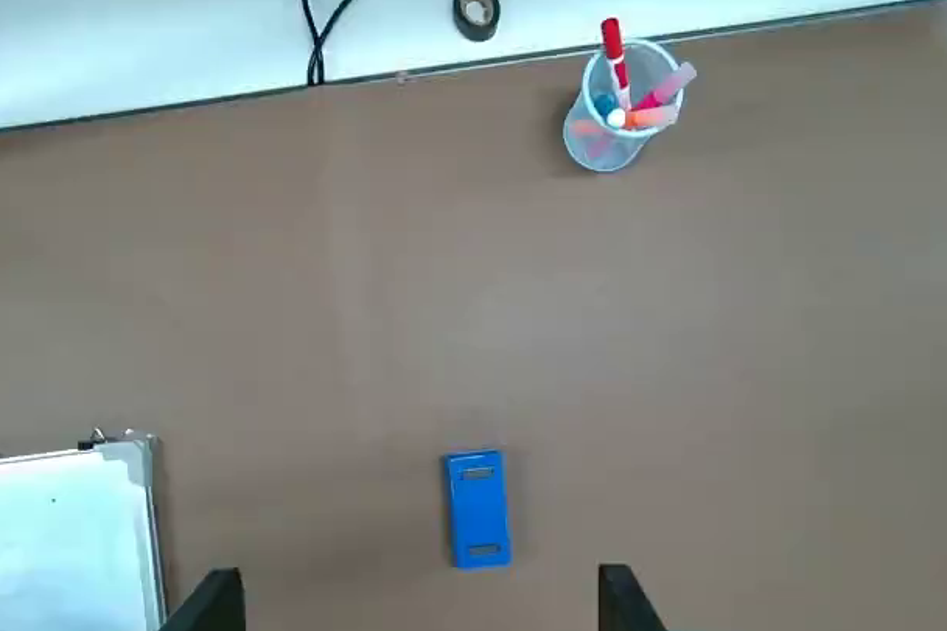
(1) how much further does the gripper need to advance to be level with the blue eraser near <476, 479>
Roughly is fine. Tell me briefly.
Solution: Still 403 millimetres.
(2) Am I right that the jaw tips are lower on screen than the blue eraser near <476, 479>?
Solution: Yes.
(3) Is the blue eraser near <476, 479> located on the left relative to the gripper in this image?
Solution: No.
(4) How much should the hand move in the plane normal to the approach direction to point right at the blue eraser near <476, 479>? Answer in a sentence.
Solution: It's 23 millimetres right and 107 millimetres down in the gripper's frame.
